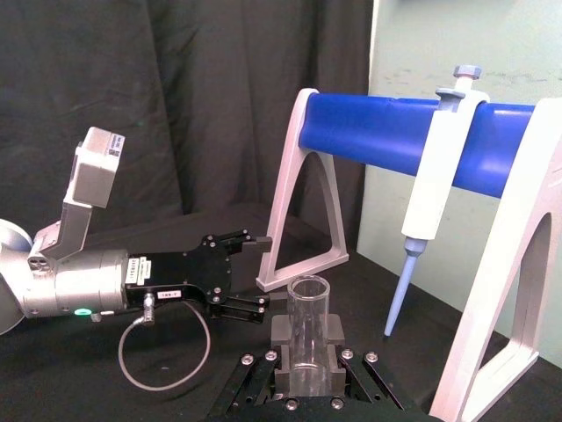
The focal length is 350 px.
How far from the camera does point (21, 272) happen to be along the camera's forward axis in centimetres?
28.3

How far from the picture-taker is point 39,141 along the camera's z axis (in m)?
0.607

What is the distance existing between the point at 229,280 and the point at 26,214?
0.534 metres

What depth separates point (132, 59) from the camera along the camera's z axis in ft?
2.034

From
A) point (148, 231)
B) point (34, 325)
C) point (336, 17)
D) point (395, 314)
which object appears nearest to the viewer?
point (395, 314)

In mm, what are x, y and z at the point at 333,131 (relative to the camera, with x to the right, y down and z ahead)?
(62, -94, 407)

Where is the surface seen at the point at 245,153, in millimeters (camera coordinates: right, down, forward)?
(-82, -137, 817)

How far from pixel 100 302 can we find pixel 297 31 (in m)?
0.680

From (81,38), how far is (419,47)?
25.86 inches

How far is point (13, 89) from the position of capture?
0.563m

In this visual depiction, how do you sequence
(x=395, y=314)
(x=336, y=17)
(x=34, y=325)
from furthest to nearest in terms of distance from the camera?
(x=336, y=17) → (x=34, y=325) → (x=395, y=314)

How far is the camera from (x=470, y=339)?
0.272 meters

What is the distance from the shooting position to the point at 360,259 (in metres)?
0.595

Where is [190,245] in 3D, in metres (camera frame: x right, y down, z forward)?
(-0.169, 0.065, 0.655)

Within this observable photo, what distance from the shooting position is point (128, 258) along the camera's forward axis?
0.332 m

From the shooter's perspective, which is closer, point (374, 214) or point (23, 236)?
point (23, 236)

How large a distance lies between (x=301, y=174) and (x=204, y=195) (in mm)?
277

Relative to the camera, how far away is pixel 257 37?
0.724 metres

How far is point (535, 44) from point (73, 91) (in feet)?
2.579

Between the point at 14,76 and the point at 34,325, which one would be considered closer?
the point at 34,325

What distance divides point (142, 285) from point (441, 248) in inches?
28.21

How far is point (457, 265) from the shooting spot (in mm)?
791

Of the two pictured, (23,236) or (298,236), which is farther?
(298,236)
